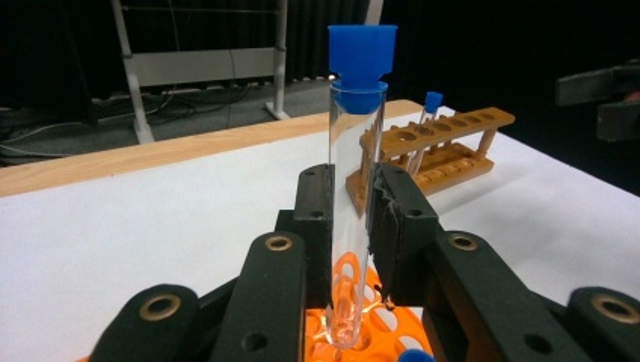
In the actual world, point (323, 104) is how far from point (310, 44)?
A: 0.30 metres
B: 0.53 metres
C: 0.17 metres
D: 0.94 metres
B

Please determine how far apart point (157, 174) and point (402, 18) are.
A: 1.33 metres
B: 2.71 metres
A

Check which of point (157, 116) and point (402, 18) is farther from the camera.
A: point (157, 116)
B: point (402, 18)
A

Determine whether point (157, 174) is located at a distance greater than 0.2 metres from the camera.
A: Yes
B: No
A

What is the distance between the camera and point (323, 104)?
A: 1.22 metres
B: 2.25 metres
B

